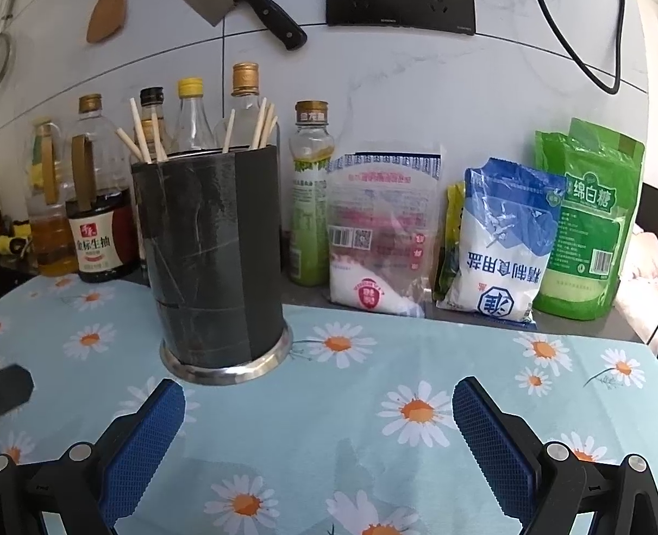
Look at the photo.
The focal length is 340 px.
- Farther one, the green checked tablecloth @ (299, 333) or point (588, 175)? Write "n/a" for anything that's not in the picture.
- n/a
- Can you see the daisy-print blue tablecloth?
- Yes
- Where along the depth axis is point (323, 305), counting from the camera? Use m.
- ~0.35 m
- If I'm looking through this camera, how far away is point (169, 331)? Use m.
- ~0.23 m
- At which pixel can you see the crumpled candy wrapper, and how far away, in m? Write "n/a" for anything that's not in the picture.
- n/a
